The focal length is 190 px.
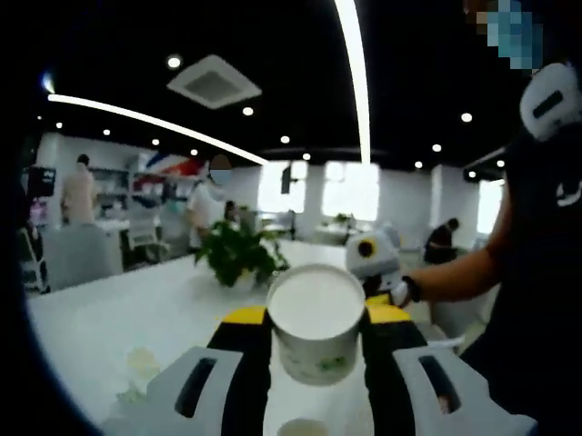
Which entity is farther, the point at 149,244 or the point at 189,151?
the point at 189,151

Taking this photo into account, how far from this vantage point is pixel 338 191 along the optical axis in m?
5.746

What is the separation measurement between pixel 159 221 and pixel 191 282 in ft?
7.657

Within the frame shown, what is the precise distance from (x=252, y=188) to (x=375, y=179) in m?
4.140

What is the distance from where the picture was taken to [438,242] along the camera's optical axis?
257.1 centimetres

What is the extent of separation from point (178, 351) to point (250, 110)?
3.011 m

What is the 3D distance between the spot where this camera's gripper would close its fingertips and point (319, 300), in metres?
0.034

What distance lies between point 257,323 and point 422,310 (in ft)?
4.511

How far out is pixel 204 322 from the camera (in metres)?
0.508

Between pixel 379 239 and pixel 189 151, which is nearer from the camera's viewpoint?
pixel 379 239

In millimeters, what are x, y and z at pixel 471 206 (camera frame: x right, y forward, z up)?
(4285, 3848, 446)

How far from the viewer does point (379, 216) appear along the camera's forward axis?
5400 millimetres

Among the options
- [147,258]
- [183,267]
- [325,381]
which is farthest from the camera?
[147,258]

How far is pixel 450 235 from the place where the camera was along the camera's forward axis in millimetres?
2593

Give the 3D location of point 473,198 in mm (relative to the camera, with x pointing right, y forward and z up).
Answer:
(4356, 3816, 667)

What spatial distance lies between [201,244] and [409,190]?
17.747 ft

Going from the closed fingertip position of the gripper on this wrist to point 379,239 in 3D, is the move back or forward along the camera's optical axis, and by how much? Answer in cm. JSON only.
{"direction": "forward", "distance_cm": 13.1}

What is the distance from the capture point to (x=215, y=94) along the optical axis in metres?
1.837

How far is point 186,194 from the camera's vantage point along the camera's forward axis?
190.97 inches

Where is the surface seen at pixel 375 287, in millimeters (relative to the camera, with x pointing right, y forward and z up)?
(89, 248, -89)

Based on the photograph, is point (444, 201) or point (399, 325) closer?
point (399, 325)

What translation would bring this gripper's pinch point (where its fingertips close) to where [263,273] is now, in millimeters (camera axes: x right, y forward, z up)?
(-201, 669, -166)

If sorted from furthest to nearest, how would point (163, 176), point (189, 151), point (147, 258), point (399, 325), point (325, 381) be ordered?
point (189, 151) → point (163, 176) → point (147, 258) → point (325, 381) → point (399, 325)

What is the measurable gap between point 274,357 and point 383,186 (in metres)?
5.583

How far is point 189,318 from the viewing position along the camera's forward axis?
1.664ft

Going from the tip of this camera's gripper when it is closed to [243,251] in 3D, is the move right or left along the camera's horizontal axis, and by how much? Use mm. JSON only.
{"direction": "left", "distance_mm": 252}

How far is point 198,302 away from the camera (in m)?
0.628
